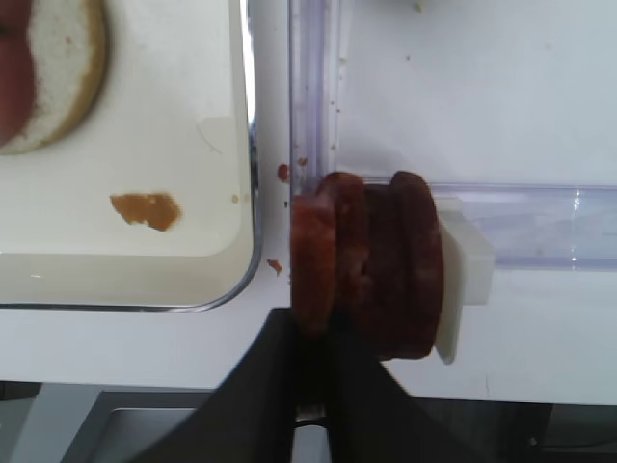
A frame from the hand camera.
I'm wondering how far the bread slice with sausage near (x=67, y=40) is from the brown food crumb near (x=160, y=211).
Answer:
2.6 inches
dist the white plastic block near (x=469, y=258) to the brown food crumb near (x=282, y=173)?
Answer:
3.0 inches
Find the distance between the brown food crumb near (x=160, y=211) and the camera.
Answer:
7.3 inches
